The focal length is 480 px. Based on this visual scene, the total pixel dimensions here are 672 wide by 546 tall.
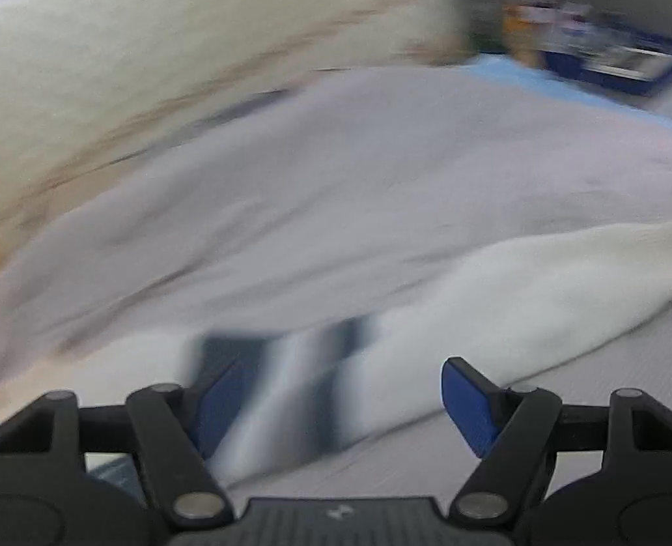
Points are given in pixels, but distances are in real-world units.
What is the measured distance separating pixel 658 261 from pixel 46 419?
17.07 inches

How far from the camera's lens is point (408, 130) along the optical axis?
26.28 inches

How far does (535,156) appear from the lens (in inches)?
21.63

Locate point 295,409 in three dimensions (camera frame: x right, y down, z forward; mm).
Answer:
(-31, 105, 362)

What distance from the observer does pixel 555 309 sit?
1.175 feet

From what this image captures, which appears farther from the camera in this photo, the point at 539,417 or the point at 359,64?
the point at 359,64

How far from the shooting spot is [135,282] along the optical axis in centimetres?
63.2

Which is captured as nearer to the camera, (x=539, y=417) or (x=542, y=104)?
(x=539, y=417)

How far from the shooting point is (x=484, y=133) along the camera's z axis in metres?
0.64

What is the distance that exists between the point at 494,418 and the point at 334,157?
615 mm

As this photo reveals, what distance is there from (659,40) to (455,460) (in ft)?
3.84

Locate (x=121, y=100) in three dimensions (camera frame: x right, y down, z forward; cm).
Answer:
(-43.1, -34.0, 85.4)

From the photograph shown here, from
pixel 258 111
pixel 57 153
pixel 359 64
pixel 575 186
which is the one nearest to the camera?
pixel 575 186

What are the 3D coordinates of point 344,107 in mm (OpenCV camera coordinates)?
(13, -250, 702)

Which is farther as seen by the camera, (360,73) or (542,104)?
(360,73)

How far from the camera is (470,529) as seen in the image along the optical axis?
54mm

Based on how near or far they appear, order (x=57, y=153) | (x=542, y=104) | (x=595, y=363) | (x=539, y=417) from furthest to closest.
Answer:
(x=57, y=153), (x=542, y=104), (x=595, y=363), (x=539, y=417)

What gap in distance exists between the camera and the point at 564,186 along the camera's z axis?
0.48 m

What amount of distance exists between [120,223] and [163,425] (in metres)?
0.65

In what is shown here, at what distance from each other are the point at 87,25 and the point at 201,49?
0.24 metres

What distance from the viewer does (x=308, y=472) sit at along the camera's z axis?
1.138ft

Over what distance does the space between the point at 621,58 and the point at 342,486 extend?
1046 mm

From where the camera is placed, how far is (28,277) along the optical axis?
0.64 m
